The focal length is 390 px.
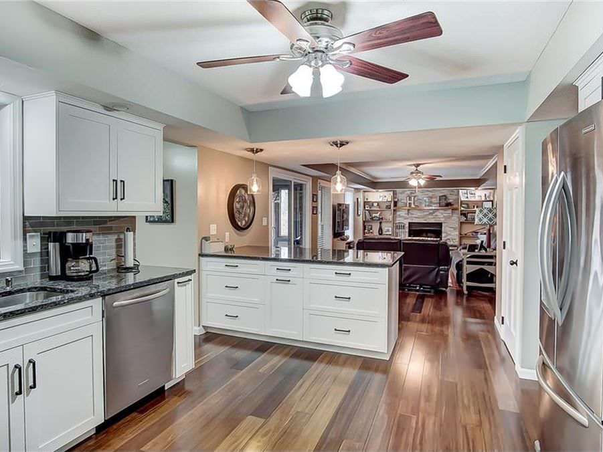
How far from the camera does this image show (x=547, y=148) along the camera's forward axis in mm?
1895

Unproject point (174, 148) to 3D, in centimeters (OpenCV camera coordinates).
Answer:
(-140, -85, 424)

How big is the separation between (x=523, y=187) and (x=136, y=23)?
3.08 metres

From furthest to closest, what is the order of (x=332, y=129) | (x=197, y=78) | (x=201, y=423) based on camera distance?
1. (x=332, y=129)
2. (x=197, y=78)
3. (x=201, y=423)

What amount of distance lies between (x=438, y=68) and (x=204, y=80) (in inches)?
70.8

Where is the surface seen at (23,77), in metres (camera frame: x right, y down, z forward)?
(-1.51, -0.81, 2.07)

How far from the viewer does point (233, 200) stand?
15.8 feet

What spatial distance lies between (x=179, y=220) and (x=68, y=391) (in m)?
2.35

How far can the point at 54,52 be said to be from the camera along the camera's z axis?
205cm

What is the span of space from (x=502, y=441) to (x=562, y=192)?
152cm

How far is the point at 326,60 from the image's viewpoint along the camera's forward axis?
6.86 feet

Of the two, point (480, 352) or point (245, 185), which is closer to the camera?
point (480, 352)

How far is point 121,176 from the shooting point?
278 cm

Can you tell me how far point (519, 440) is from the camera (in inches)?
89.5

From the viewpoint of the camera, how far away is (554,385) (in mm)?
1719

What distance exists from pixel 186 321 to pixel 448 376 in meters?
2.13

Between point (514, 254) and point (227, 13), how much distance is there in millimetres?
3153

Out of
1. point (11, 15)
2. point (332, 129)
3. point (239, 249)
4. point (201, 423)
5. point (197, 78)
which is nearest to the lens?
point (11, 15)

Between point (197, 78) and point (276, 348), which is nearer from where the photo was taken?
point (197, 78)

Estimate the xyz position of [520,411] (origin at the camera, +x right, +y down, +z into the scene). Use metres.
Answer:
(1.44, 1.23, 2.63)

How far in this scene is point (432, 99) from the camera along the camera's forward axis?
3.37m

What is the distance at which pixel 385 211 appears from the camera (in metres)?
12.3
